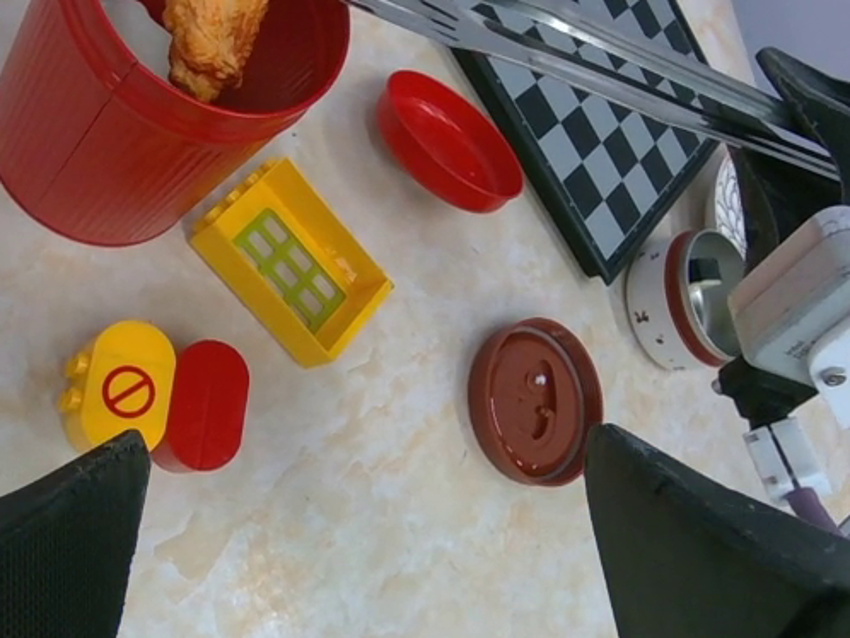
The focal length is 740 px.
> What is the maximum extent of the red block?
Around 6.3 cm.
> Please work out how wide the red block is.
Around 3.5 cm.
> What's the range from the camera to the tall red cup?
Around 25.8 cm.
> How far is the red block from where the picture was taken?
Around 35.0 cm.
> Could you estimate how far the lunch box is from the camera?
Around 56.6 cm.
